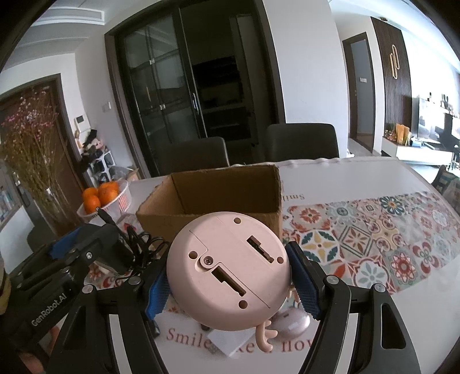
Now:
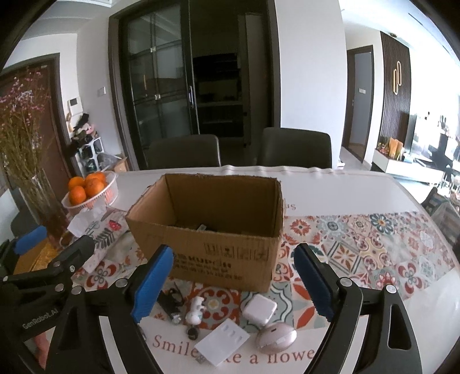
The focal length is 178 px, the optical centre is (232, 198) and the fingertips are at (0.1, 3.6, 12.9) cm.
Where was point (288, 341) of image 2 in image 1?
[301, 326]
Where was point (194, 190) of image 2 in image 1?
[200, 185]
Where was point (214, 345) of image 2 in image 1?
[227, 334]
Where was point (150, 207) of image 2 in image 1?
[159, 203]
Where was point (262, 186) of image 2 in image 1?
[261, 173]
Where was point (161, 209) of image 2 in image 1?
[170, 204]
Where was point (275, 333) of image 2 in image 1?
[287, 318]
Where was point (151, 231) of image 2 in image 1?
[160, 222]
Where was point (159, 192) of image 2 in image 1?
[166, 189]
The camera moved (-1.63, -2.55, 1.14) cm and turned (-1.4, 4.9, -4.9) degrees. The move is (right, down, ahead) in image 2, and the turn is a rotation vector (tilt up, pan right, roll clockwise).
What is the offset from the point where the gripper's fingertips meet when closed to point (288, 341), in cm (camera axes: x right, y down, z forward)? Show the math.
In image 1: (301, 326)
Lens distortion: too large to triangulate
Depth: about 18.2 cm
Right of the camera: about 7.9 cm
Down from the camera: about 20.3 cm
Offset = (right, down, depth) - fingertips = (7.9, 20.3, 18.2) - (0.1, 3.6, 12.9) = (7.8, 16.7, 5.3) cm
Between the fingers? no
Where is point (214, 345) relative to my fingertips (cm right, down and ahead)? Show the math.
In image 1: (227, 334)
Lens distortion: too large to triangulate
Depth: about 19.3 cm
Right of the camera: about -2.7 cm
Down from the camera: about 21.6 cm
Offset = (right, down, depth) - fingertips = (-2.7, 21.6, 19.3) - (0.1, 3.6, 12.9) = (-2.8, 18.0, 6.4) cm
Between the fingers? no
